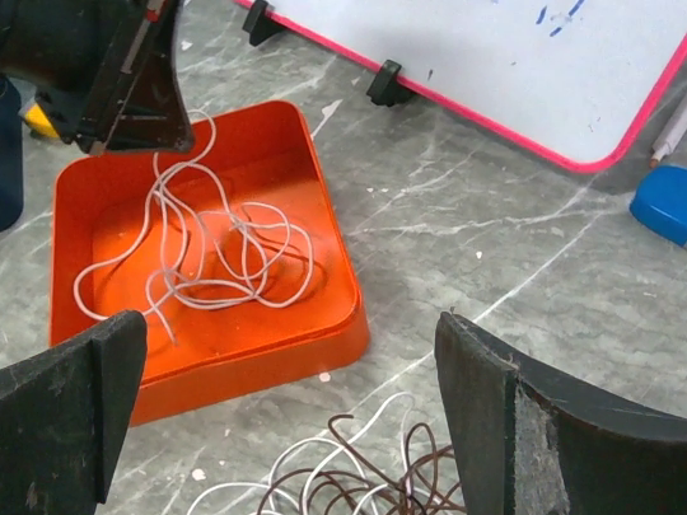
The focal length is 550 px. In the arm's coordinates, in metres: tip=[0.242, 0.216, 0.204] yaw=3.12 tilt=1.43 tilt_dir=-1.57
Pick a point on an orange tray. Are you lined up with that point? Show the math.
Orange tray: at (313, 345)
Going straight down, the gripper lands at: (357, 469)
Offset right in the picture ≈ -0.018 m
Offset up in the picture ≈ 0.059 m
Picture right, in the arm's axes = (cos(yaw), sin(yaw)) = (cos(3.12), sin(3.12)) = (-1.000, 0.022)
Picture up, in the arm's axes = (-sin(yaw), cos(yaw)) = (-0.022, -1.000)
Move = offset right * picture right + offset up * picture up = -0.018 * (-1.000, 0.022) + 0.059 * (-0.022, -1.000) = (0.017, -0.059) m
Goal = tip + move = (0.242, 0.216) + (0.017, -0.059) = (0.259, 0.157) m
Distance to move = sqrt(0.017^2 + (-0.059)^2) = 0.061 m
Lined up (within 0.02 m)? 0.061 >= 0.02, so no
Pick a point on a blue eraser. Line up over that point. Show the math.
Blue eraser: at (683, 205)
Going straight down, the gripper lands at: (357, 469)
Offset right in the picture ≈ 0.210 m
Offset up in the picture ≈ 0.145 m
Picture right, in the arm's axes = (cos(yaw), sin(yaw)) = (cos(3.12), sin(3.12)) = (-1.000, 0.022)
Picture up, in the arm's axes = (-sin(yaw), cos(yaw)) = (-0.022, -1.000)
Move = offset right * picture right + offset up * picture up = 0.210 * (-1.000, 0.022) + 0.145 * (-0.022, -1.000) = (-0.213, -0.140) m
Goal = tip + move = (0.242, 0.216) + (-0.213, -0.140) = (0.029, 0.076) m
Distance to move = sqrt((-0.213)^2 + (-0.140)^2) = 0.255 m
Already lined up (within 0.02 m)? 0.255 >= 0.02, so no
